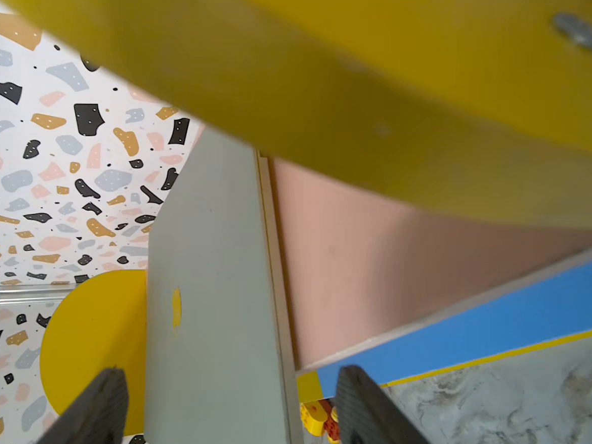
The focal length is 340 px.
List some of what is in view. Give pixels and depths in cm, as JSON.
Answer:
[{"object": "laptop", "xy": [216, 309], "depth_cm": 20.5}]

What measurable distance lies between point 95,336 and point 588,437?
0.565m

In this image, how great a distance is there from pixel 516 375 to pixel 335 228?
0.461m

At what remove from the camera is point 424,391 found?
591 mm

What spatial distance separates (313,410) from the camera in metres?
0.730

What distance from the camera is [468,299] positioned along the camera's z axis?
3.84 inches

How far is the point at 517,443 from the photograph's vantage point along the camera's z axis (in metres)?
0.488

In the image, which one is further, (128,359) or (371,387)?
(128,359)

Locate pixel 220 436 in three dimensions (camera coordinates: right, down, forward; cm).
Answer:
(-4.2, 10.7, 18.8)

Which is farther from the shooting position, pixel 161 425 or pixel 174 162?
pixel 174 162

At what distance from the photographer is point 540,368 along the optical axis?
18.36 inches

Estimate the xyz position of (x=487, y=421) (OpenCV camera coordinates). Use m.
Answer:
(0.238, 0.236, 0.515)

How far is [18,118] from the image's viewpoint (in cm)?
36.8

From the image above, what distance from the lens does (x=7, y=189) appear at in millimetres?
456

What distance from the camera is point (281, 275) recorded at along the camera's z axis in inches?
6.14

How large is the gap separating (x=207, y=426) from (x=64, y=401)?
0.959 feet

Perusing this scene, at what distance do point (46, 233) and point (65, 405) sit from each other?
0.332 m

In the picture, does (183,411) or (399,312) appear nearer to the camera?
(399,312)
